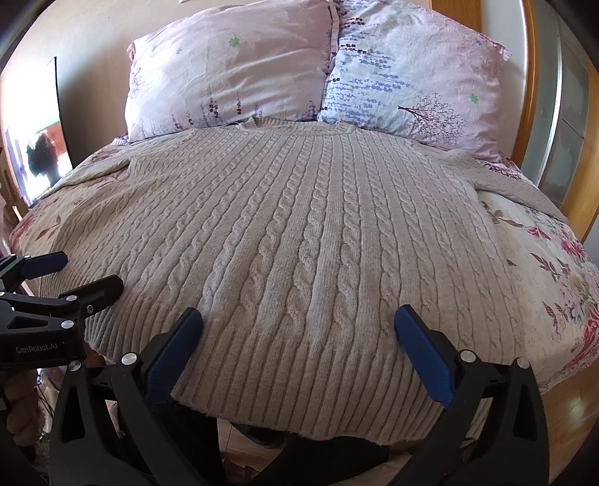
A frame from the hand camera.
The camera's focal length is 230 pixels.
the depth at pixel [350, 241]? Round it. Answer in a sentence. Along the camera's viewing axis, pixel [350, 241] is 15 cm out.
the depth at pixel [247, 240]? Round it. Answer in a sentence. Along the camera's viewing axis, pixel [247, 240] is 16 cm out.
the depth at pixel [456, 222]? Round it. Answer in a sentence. Along the camera's viewing axis, pixel [456, 222] is 17 cm out.
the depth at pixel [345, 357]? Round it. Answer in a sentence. Along the camera's viewing axis, pixel [345, 357] is 10 cm out.
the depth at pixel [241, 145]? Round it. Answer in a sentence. Along the camera's viewing axis, pixel [241, 145] is 32 cm out.
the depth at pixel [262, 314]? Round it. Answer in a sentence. Along the camera's viewing axis, pixel [262, 314] is 11 cm out.
